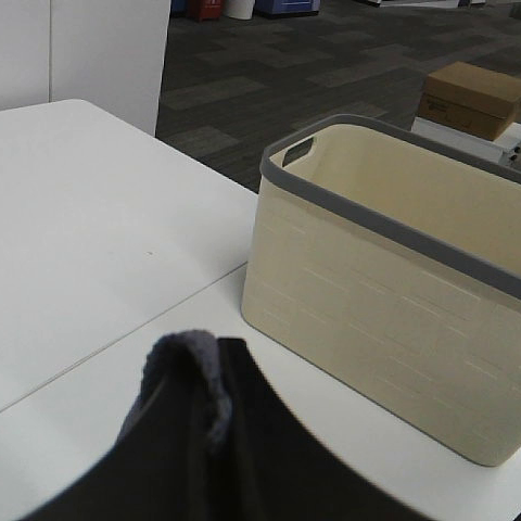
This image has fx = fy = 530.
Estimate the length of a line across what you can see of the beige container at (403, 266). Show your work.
Physical span: about 31.1 cm
Edges: (368, 396), (457, 152)
Span in pixels = sqrt((457 - 368)^2 + (396 - 152)^2) = 260 px
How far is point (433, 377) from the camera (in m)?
0.512
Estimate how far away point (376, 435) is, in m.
0.539
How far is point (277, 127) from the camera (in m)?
3.138
